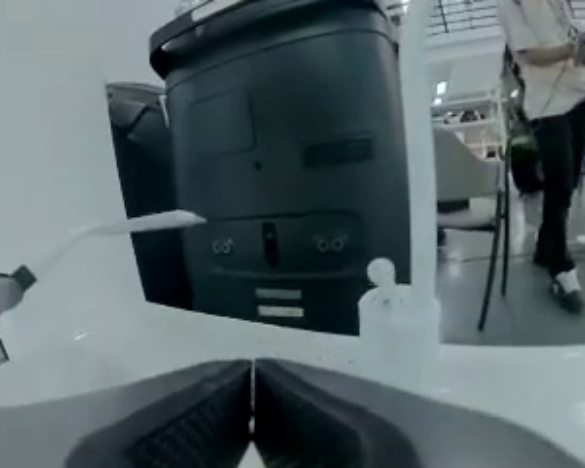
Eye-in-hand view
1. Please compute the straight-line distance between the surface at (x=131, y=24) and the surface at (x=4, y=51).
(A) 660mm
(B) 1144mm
B
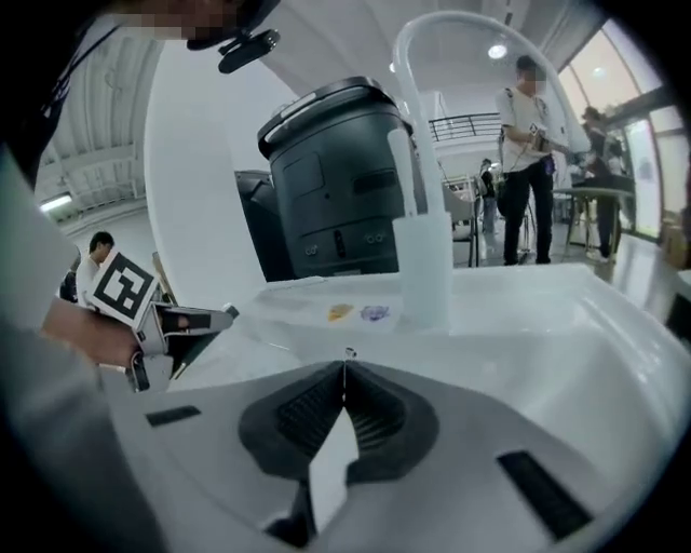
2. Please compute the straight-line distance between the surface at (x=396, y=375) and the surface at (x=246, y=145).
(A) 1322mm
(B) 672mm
A
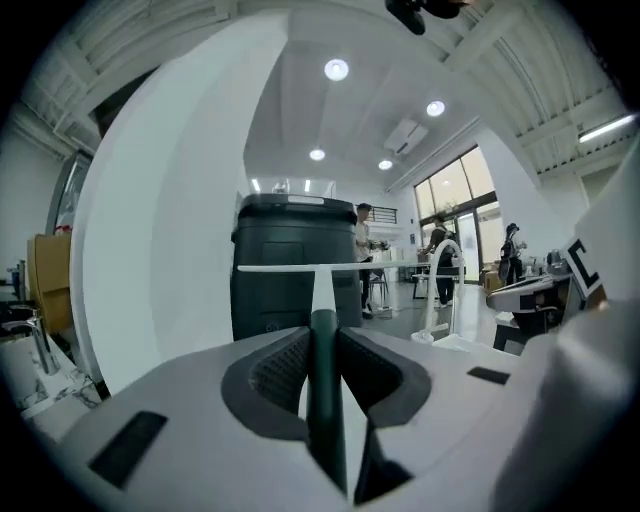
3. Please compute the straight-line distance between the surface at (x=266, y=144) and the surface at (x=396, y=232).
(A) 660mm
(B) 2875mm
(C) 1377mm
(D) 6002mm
D
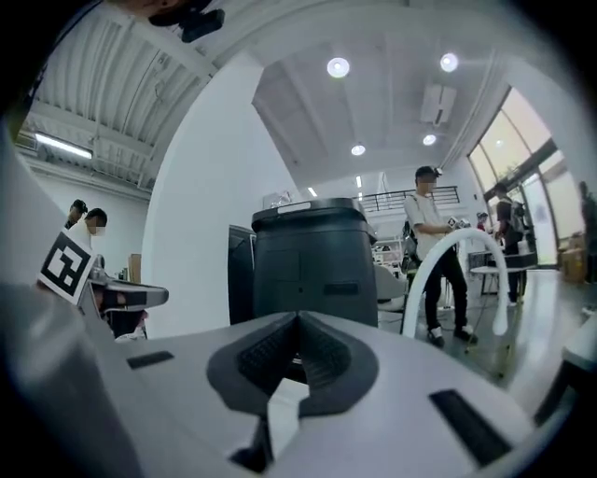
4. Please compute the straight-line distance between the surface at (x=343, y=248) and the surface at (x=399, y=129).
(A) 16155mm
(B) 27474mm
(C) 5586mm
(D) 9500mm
C
